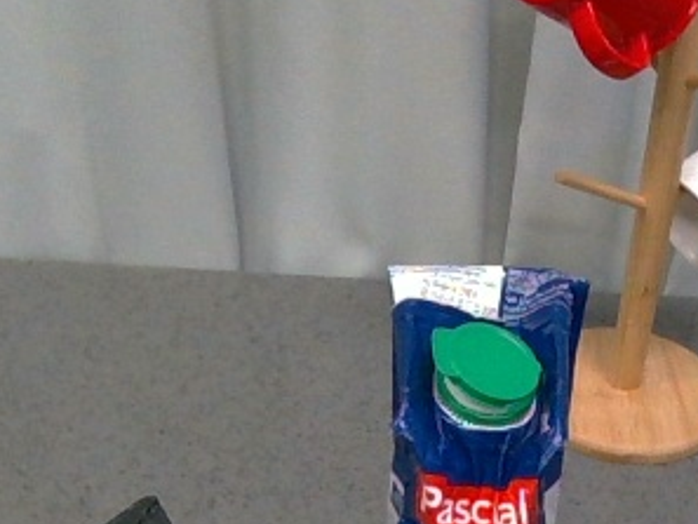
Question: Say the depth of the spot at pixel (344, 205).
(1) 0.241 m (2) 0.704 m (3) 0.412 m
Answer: (2)

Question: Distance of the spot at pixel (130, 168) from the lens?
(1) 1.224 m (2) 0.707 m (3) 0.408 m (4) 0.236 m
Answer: (2)

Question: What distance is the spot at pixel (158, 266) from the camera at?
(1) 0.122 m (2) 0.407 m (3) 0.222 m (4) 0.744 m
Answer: (4)

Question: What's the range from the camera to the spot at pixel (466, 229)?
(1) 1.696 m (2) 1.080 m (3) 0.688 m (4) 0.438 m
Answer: (3)

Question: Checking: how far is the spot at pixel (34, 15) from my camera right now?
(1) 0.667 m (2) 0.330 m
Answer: (1)

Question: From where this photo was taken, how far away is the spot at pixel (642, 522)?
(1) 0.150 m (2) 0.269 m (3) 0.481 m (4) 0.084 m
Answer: (3)

